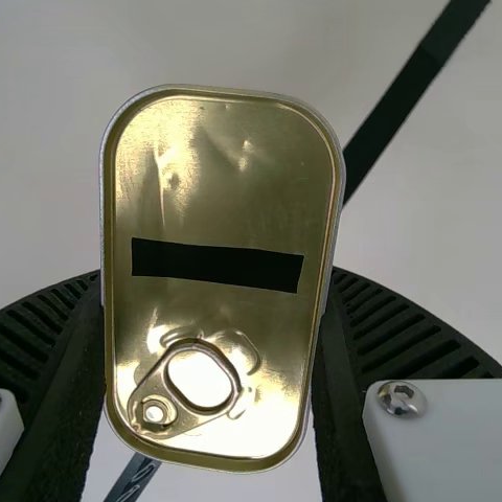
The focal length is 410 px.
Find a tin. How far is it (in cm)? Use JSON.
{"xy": [221, 209], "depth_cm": 9.4}
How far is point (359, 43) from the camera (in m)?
0.227
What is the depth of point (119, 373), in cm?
10.3
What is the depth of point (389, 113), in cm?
23.2
